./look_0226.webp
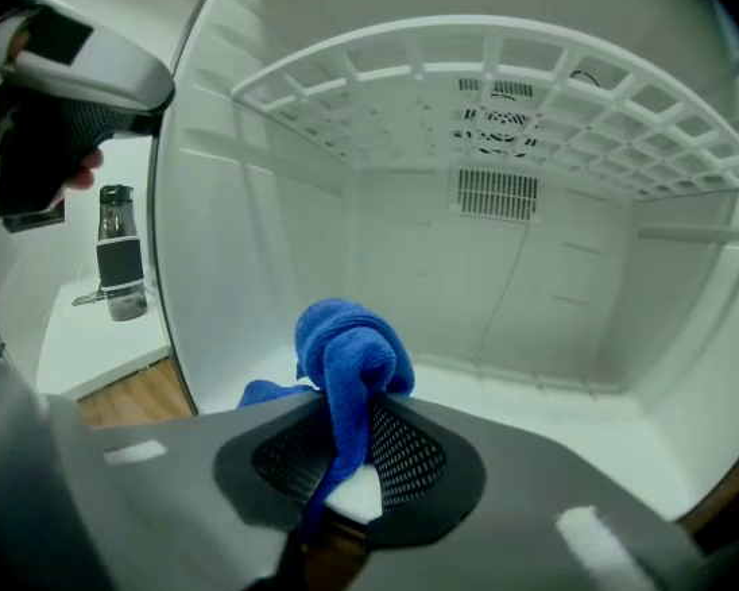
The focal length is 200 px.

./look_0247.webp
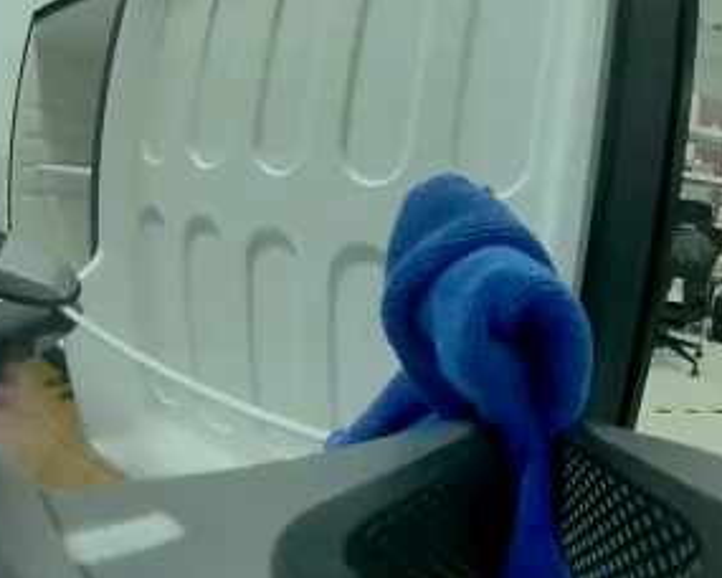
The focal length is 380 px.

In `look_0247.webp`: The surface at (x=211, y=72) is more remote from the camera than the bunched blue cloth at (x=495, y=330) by 14.8 cm.
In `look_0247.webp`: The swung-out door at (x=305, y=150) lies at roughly 21.2 cm from the camera.
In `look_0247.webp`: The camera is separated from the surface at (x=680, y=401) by 164.2 cm.
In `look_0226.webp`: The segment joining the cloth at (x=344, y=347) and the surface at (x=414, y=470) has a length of 6.2 cm.
